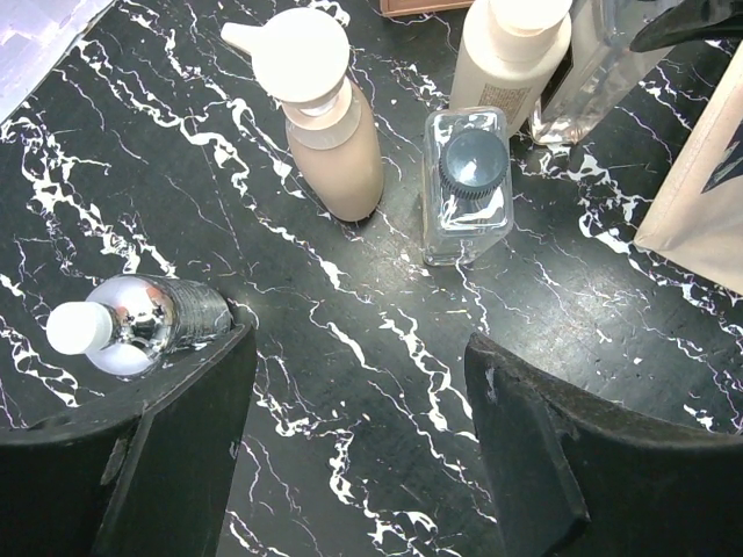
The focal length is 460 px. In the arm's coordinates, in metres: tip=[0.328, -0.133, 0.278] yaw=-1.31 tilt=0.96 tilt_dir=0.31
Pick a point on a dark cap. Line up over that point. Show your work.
Dark cap: pixel (473, 163)
Going straight down, the gripper lands at: (382, 327)
Offset right in the image ≈ 0.052 m
Offset up in the image ≈ 0.087 m
Image right, in the arm's axes = (cos(yaw), sin(yaw)) = (cos(-1.31), sin(-1.31)) = (0.258, -0.966)
Image up, in the arm's axes = (-sin(yaw), cos(yaw)) = (0.966, 0.258)
Move = offset right · image right + offset up · image up = 0.052 · (0.258, -0.966) + 0.087 · (0.966, 0.258) = (0.097, -0.028) m
Goal = tip + move = (0.328, -0.133) + (0.097, -0.028) = (0.425, -0.161) m
Distance to move = √(0.097² + (-0.028)²) = 0.101 m
Lined up already (within 0.02 m)? 0.101 ≥ 0.02, so no
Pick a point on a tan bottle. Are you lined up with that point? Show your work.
Tan bottle: pixel (300, 51)
Going straight down, the gripper lands at: (382, 327)
Offset right in the image ≈ -0.033 m
Offset up in the image ≈ 0.135 m
Image right, in the arm's axes = (cos(yaw), sin(yaw)) = (cos(-1.31), sin(-1.31)) = (0.258, -0.966)
Image up, in the arm's axes = (-sin(yaw), cos(yaw)) = (0.966, 0.258)
Move = offset right · image right + offset up · image up = -0.033 · (0.258, -0.966) + 0.135 · (0.966, 0.258) = (0.122, 0.067) m
Goal = tip + move = (0.328, -0.133) + (0.122, 0.067) = (0.450, -0.066) m
Distance to move = √(0.122² + 0.067²) = 0.139 m
Lined up (within 0.02 m)? 0.139 ≥ 0.02, so no
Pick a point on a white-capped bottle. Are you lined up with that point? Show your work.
White-capped bottle: pixel (514, 43)
Going straight down, the gripper lands at: (382, 327)
Offset right in the image ≈ 0.084 m
Offset up in the image ≈ 0.173 m
Image right, in the arm's axes = (cos(yaw), sin(yaw)) = (cos(-1.31), sin(-1.31)) = (0.258, -0.966)
Image up, in the arm's axes = (-sin(yaw), cos(yaw)) = (0.966, 0.258)
Move = offset right · image right + offset up · image up = 0.084 · (0.258, -0.966) + 0.173 · (0.966, 0.258) = (0.189, -0.037) m
Goal = tip + move = (0.328, -0.133) + (0.189, -0.037) = (0.517, -0.170) m
Distance to move = √(0.189² + (-0.037)²) = 0.193 m
Lined up (within 0.02 m)? 0.193 ≥ 0.02, so no
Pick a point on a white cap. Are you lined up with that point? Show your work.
White cap: pixel (78, 325)
Going straight down, the gripper lands at: (382, 327)
Offset right in the image ≈ -0.171 m
Offset up in the image ≈ 0.002 m
Image right, in the arm's axes = (cos(yaw), sin(yaw)) = (cos(-1.31), sin(-1.31)) = (0.258, -0.966)
Image up, in the arm's axes = (-sin(yaw), cos(yaw)) = (0.966, 0.258)
Move = offset right · image right + offset up · image up = -0.171 · (0.258, -0.966) + 0.002 · (0.966, 0.258) = (-0.042, 0.166) m
Goal = tip + move = (0.328, -0.133) + (-0.042, 0.166) = (0.286, 0.033) m
Distance to move = √((-0.042)² + 0.166²) = 0.171 m
Lined up (within 0.02 m)? 0.171 ≥ 0.02, so no
